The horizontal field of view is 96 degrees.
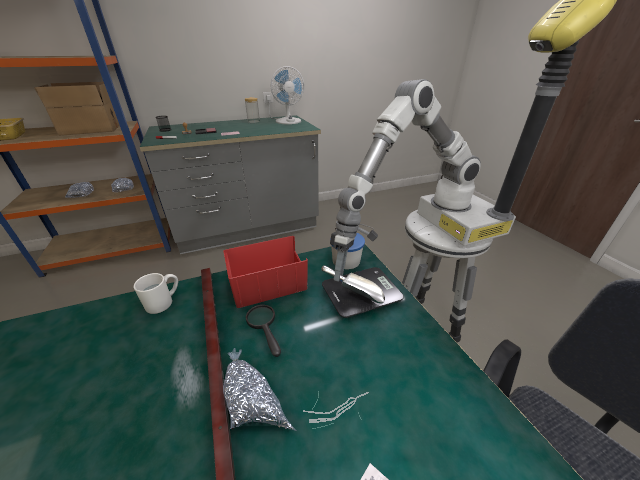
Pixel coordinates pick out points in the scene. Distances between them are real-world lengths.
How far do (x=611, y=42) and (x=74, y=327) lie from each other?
327.9 cm

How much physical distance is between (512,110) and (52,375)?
11.273 ft

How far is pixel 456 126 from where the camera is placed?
10.653ft

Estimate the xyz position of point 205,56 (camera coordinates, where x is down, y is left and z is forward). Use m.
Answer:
(-1.385, 0.864, 2.177)

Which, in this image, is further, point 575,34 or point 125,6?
point 125,6

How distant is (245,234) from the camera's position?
8.212 ft

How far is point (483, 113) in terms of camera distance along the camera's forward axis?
9.536 feet

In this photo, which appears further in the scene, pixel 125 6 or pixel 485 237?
pixel 125 6

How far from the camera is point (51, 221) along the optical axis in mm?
2368

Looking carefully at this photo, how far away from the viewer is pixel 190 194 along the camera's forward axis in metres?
2.094

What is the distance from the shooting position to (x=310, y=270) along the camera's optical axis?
1.029 metres

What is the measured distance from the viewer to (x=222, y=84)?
2.309 metres

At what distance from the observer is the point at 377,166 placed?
0.827 meters

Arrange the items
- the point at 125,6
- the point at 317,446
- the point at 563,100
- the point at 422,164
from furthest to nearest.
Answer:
the point at 422,164 → the point at 563,100 → the point at 125,6 → the point at 317,446

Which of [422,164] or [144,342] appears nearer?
[144,342]

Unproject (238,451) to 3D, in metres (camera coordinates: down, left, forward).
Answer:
(0.416, 0.160, 0.567)

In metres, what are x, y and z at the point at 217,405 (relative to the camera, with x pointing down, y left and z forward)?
(0.352, 0.218, 0.614)

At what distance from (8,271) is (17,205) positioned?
0.615m

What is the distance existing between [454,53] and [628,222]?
2115 mm

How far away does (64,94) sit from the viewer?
1.747 m

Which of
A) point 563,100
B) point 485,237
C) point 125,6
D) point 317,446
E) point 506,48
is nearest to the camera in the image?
point 317,446

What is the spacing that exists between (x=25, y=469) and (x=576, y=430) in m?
1.372

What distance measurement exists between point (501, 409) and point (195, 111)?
2.624m
